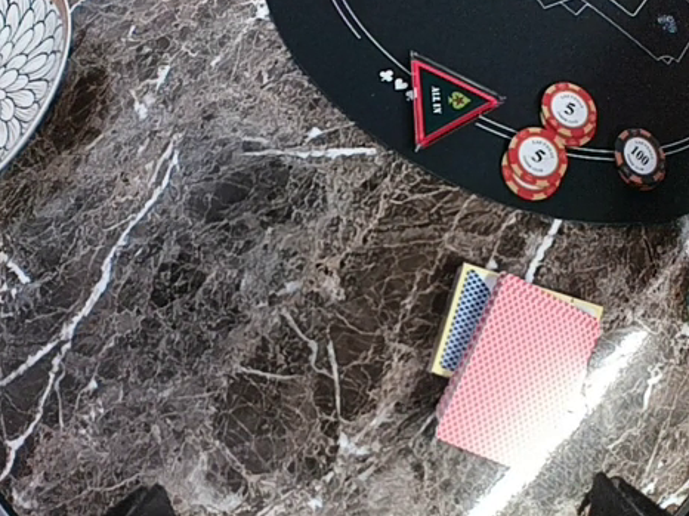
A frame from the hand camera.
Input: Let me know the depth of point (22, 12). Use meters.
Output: Its depth is about 0.333 m.
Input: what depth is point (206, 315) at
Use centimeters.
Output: 30.5 cm or so.
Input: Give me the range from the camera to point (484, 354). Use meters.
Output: 0.257 m from the camera.
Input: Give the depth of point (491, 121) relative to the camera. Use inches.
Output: 12.3 in, roughly.
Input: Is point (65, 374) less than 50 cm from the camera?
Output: yes
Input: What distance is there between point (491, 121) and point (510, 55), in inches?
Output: ~2.2 in
